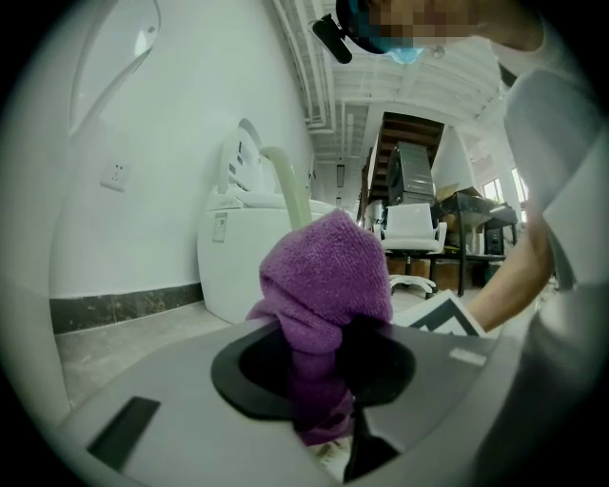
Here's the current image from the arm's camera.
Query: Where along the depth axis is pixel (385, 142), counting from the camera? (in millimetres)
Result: It's 2279 millimetres away.
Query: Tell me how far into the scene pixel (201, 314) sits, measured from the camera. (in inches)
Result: Depth: 18.4 inches.
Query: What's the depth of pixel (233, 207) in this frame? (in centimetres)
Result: It's 44.8 centimetres away.
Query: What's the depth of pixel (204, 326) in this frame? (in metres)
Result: About 0.393 metres from the camera.
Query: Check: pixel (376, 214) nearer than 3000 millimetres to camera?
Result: Yes.
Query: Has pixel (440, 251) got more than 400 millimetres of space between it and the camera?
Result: Yes.
